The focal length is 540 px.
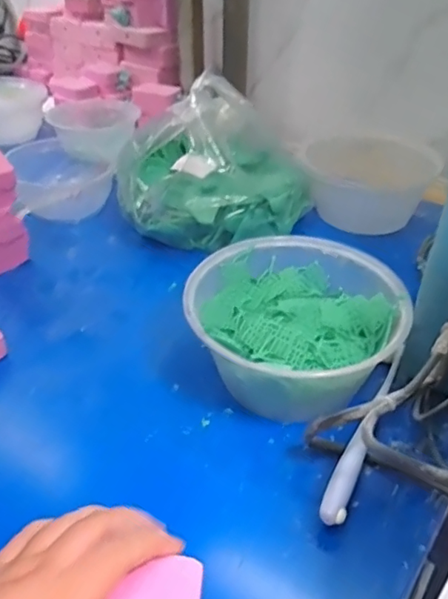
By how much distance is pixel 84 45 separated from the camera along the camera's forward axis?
91.8cm

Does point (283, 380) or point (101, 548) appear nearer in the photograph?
point (101, 548)

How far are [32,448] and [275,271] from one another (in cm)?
23.3

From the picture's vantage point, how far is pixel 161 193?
533mm

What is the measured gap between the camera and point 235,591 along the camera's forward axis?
0.319 meters

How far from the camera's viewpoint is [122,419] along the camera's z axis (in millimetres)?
415

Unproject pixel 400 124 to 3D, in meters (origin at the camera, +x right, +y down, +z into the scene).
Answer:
(0.267, -0.265, 0.785)

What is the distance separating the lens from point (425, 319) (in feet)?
1.233

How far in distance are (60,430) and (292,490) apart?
17.0 centimetres

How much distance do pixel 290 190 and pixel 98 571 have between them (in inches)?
16.79

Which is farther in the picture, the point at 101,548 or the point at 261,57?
the point at 261,57

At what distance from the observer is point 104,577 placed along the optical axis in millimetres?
269

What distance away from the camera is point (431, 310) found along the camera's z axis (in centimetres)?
37.2

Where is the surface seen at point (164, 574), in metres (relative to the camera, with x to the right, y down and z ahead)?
(-0.030, 0.141, 0.291)

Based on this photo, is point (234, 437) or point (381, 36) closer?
point (234, 437)

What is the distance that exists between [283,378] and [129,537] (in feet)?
0.438

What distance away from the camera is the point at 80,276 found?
1.838 feet

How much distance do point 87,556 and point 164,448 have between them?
0.122m

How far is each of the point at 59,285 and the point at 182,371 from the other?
0.582 feet

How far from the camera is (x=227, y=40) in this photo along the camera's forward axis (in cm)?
81.7

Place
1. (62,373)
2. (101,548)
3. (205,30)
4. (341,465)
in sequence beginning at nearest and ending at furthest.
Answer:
(101,548) < (341,465) < (62,373) < (205,30)

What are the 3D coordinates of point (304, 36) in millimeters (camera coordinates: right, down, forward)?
(124, -403, 792)

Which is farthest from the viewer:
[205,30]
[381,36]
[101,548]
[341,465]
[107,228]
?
[205,30]
